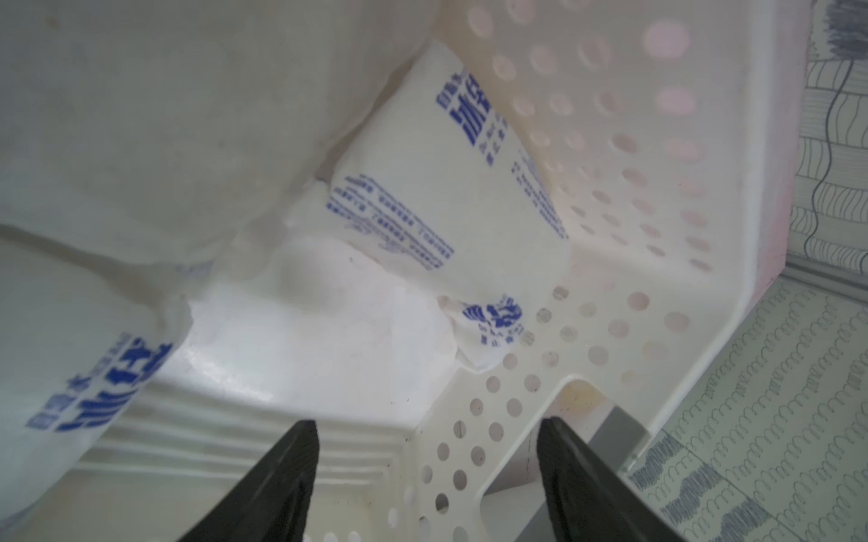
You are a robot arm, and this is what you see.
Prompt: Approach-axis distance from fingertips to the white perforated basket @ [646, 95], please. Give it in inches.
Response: 0.9 in

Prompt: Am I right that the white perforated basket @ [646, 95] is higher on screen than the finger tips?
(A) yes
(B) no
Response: A

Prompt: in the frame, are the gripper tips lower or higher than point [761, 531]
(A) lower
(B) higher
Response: B

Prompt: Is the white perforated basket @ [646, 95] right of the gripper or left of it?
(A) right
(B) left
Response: A

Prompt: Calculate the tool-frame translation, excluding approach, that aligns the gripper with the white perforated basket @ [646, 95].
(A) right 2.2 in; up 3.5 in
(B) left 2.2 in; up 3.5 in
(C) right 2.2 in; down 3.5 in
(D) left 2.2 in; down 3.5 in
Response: A

